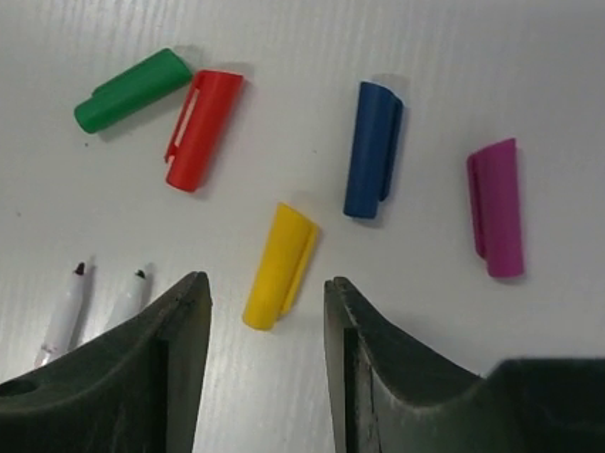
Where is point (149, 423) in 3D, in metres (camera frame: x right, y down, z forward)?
(-0.024, 0.031, 0.088)

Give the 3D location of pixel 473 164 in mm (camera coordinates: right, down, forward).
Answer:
(53, -19, 173)

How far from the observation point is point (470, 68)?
174 millimetres

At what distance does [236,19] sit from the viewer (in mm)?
182

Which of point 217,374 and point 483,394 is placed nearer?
point 483,394

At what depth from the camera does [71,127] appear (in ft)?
0.629

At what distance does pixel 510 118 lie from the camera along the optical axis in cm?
17.4

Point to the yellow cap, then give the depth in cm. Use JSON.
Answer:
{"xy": [281, 266], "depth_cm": 18.0}

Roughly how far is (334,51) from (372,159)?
3.8 cm

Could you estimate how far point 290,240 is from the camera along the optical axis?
0.588 ft

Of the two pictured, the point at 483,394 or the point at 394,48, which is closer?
the point at 483,394

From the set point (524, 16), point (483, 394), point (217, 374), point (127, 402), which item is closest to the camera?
point (483, 394)

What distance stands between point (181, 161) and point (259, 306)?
0.053 metres

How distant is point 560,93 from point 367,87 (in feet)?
0.195

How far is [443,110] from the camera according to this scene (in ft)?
0.578

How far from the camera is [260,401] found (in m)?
0.192

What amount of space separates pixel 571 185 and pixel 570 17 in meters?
0.051

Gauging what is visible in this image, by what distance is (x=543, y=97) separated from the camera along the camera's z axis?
0.173 metres
